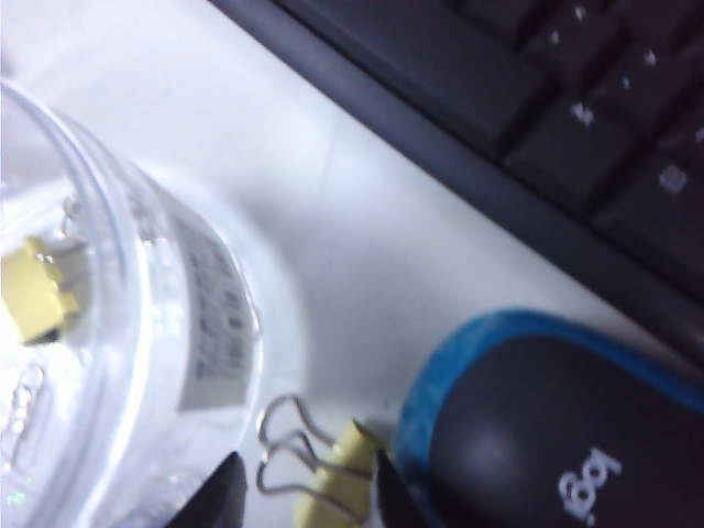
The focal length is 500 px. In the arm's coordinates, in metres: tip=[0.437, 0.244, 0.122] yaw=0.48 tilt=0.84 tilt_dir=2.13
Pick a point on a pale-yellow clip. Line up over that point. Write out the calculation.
Pale-yellow clip: pixel (336, 484)
Where the gripper would land: (335, 446)
Offset right in the picture ~ 0.000 m
Offset up in the picture ~ -0.008 m
Picture right, in the arm's axes = (cos(yaw), sin(yaw)) = (cos(0.48), sin(0.48)) = (0.887, 0.462)
Picture up, in the arm's axes = (-sin(yaw), cos(yaw)) = (-0.462, 0.887)
Move = offset right * picture right + offset up * picture up = 0.000 * (0.887, 0.462) + (-0.008) * (-0.462, 0.887) = (0.004, -0.007) m
New position = tip + move = (0.437, 0.244) + (0.004, -0.007) = (0.441, 0.237) m
Length of the move = sqrt(0.004**2 + (-0.007)**2) = 0.008 m
Lined up already (within 0.02 m)? 0.008 < 0.02, so yes
